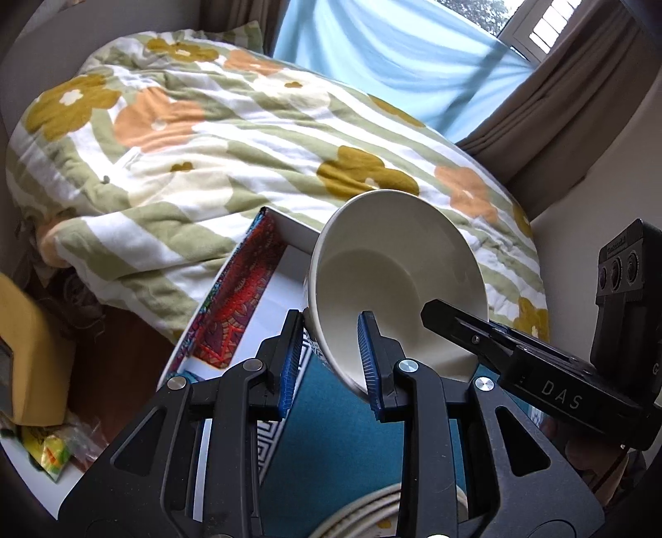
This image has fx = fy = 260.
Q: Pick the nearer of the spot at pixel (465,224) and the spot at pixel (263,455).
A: The spot at pixel (263,455)
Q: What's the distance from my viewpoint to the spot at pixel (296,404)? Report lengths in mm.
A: 190 millimeters
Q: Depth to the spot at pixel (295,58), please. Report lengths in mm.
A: 1070 millimeters
